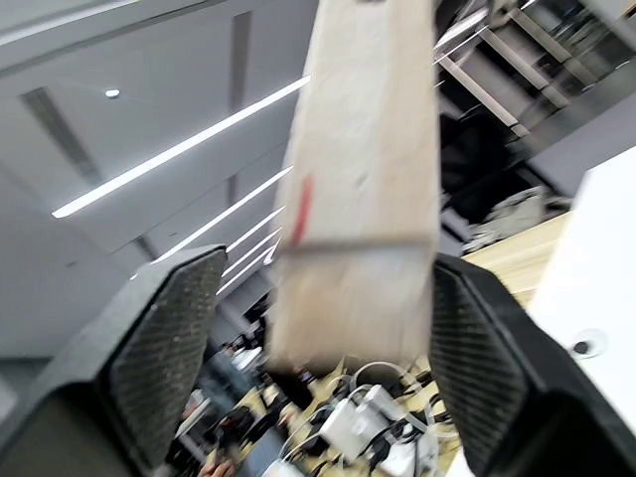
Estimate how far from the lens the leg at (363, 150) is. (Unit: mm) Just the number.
91

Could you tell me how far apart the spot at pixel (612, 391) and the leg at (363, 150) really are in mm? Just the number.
458

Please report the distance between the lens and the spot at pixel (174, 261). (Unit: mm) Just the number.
74

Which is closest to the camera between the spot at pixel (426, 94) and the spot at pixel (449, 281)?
spot at pixel (449, 281)

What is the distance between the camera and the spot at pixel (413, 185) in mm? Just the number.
86

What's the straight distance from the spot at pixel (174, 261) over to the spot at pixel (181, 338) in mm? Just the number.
18

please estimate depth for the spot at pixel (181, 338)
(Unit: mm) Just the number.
70

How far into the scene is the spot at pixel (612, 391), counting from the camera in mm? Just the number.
343

